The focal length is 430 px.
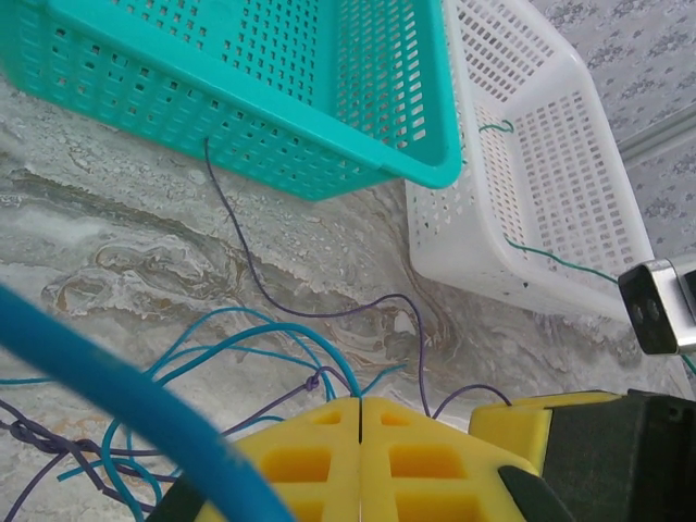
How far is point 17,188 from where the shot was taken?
203mm

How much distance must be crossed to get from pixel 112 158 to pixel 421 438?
236 millimetres

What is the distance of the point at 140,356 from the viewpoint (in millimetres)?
210

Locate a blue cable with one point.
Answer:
(294, 332)

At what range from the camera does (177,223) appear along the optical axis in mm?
245

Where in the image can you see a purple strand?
[239,233]

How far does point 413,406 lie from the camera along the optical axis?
30.2cm

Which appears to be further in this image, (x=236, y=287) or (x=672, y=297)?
(x=236, y=287)

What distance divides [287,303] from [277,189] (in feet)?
0.26

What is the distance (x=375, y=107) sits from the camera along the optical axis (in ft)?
1.01

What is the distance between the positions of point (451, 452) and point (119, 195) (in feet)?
0.74

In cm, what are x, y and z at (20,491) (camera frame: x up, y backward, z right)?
(-9.1, -16.7, -13.2)

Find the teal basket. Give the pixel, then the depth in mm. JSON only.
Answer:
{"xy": [271, 163], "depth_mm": 253}

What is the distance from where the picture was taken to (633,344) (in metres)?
0.56

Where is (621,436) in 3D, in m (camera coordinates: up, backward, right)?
(-0.066, -0.158, 0.101)

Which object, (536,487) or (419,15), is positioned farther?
(419,15)

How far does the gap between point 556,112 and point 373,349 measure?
15.51 inches

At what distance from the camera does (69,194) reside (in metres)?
0.21

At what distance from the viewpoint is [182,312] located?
0.751 feet
